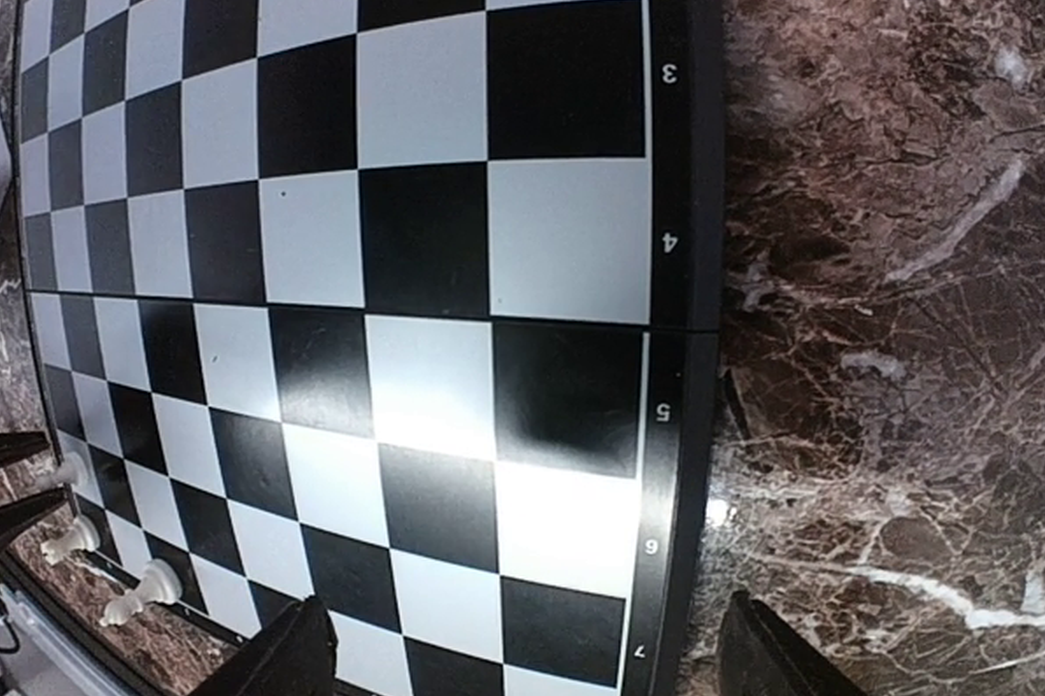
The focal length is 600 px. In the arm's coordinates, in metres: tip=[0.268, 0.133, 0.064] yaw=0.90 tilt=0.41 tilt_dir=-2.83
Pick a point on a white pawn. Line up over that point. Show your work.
White pawn: pixel (160, 586)
Where the gripper would land: (584, 531)
Offset right in the picture ≈ -0.163 m
Offset up in the picture ≈ -0.067 m
Picture right, in the arm's axes = (cos(yaw), sin(yaw)) = (cos(0.90), sin(0.90)) = (0.622, 0.783)
Picture up, in the arm's axes = (-sin(yaw), cos(yaw)) = (-0.783, 0.622)
Move = offset right · picture right + offset up · picture up = -0.163 · (0.622, 0.783) + (-0.067) · (-0.783, 0.622) = (-0.049, -0.169) m
Goal = tip + move = (0.268, 0.133) + (-0.049, -0.169) = (0.219, -0.036) m
Distance to move = √((-0.049)² + (-0.169)²) = 0.176 m
Lined up before moving (within 0.02 m)? 0.176 ≥ 0.02, so no
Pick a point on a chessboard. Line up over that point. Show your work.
Chessboard: pixel (370, 183)
Where the gripper would land: (584, 531)
Offset right in the picture ≈ -0.049 m
Offset up in the picture ≈ 0.076 m
Picture right, in the arm's axes = (cos(yaw), sin(yaw)) = (cos(0.90), sin(0.90)) = (0.622, 0.783)
Picture up, in the arm's axes = (-sin(yaw), cos(yaw)) = (-0.783, 0.622)
Move = offset right · picture right + offset up · picture up = -0.049 · (0.622, 0.783) + 0.076 · (-0.783, 0.622) = (-0.090, 0.009) m
Goal = tip + move = (0.268, 0.133) + (-0.090, 0.009) = (0.178, 0.142) m
Distance to move = √((-0.090)² + 0.009²) = 0.090 m
Lined up before moving (within 0.02 m)? 0.090 ≥ 0.02, so no
